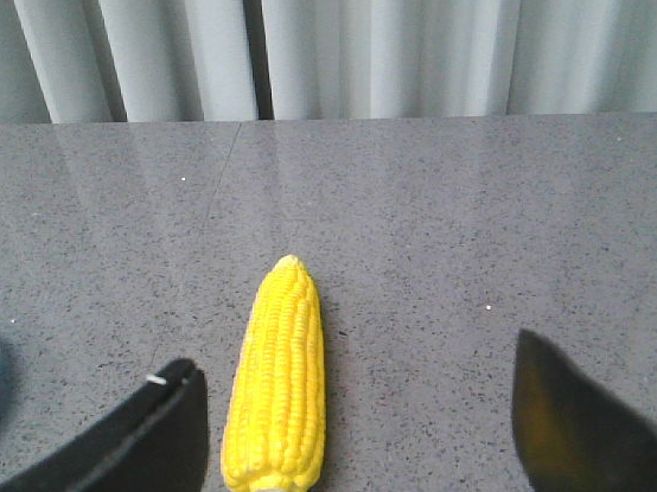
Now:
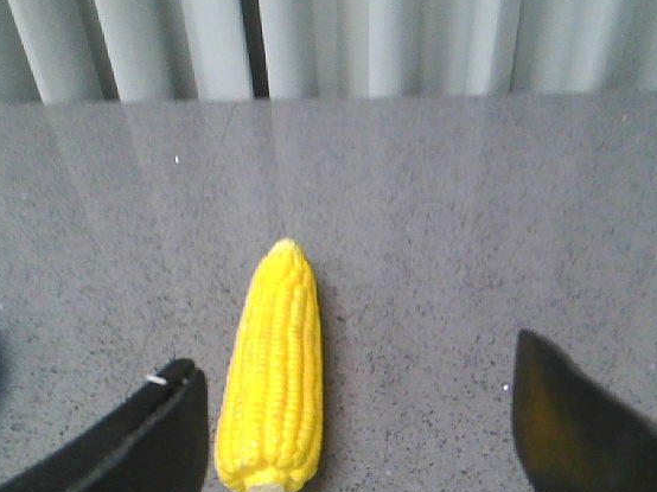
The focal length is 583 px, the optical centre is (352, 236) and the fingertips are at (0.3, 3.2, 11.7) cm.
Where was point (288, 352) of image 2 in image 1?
[292, 362]
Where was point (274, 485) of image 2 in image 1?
[278, 490]
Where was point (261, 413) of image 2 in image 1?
[266, 419]
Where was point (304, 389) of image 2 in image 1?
[307, 398]
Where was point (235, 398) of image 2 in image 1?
[241, 406]
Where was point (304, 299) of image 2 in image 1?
[307, 312]
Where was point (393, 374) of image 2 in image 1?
[393, 386]
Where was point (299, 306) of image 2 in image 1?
[303, 319]
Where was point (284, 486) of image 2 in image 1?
[287, 491]
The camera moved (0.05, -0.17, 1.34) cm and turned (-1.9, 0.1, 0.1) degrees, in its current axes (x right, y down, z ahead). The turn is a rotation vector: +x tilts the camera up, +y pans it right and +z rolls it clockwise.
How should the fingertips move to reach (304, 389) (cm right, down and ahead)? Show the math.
Same point in image 1: (307, 398)
Lens distortion: small, but the shift is too small to rely on once the turn is undone
Depth ≈ 29.3 cm
Right of the camera = (x - centre x) × depth / focal length = (304 - 352) × 29.3 / 583 = -2.4 cm
Down from the camera = (y - centre y) × depth / focal length = (389 - 236) × 29.3 / 583 = 7.7 cm
Offset = (right, down, depth) - fingertips = (-2.4, 7.7, 29.3) - (0.3, 3.2, 11.7) = (-2.7, 4.5, 17.6) cm
Would the fingertips close on that exact spot? no
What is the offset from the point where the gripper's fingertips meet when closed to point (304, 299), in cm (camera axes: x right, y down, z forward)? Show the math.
Same point in image 1: (307, 312)
Lens distortion: small
With the camera's turn undone = (307, 312) rotated by (1.9, -0.1, -0.1) degrees = (306, 293)
Parallax in y = 293 - 299 = -6 px, too small to triangulate
Depth ≈ 34.3 cm
Right of the camera = (x - centre x) × depth / focal length = (304 - 352) × 34.3 / 583 = -2.8 cm
Down from the camera = (y - centre y) × depth / focal length = (299 - 236) × 34.3 / 583 = 3.7 cm
Offset = (right, down, depth) - fingertips = (-2.8, 3.7, 34.3) - (0.3, 3.2, 11.7) = (-3.1, 0.5, 22.6) cm
Would the fingertips close on that exact spot? no
